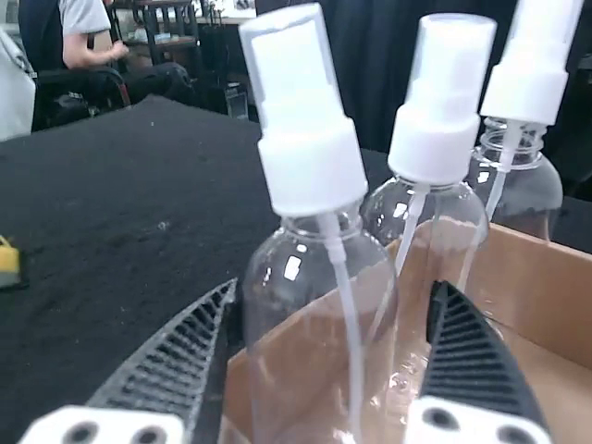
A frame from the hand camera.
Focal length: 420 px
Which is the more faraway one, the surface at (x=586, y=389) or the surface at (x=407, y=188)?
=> the surface at (x=586, y=389)
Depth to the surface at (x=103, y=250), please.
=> 27.2 centimetres
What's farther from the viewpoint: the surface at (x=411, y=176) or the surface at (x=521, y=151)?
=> the surface at (x=521, y=151)
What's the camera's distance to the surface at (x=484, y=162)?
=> 15.1 centimetres
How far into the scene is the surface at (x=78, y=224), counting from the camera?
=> 30.0 centimetres
